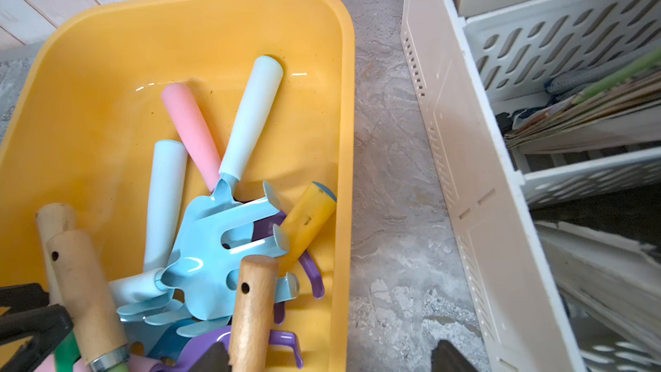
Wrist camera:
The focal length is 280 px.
Which way does the pink handle at column 185, row 113 have to go in the picture to reach the wooden handle at column 254, row 314? Up or down?
A: down
B: up

A

gripper goes 8.4 cm forward, fingertips short of the pink handle at column 185, row 113?
A: Yes
B: No

A

The pink handle at column 185, row 113 left or right of gripper?
A: right
B: left

B

